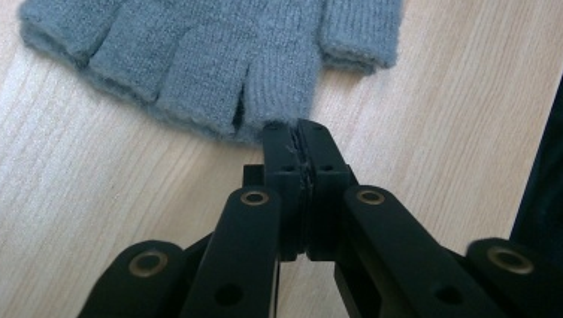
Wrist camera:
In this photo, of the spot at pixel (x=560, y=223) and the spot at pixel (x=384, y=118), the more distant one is the spot at pixel (x=560, y=223).
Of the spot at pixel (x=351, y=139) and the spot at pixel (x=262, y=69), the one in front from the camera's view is the spot at pixel (x=262, y=69).
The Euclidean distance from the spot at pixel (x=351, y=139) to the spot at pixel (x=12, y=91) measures 4.7 in.
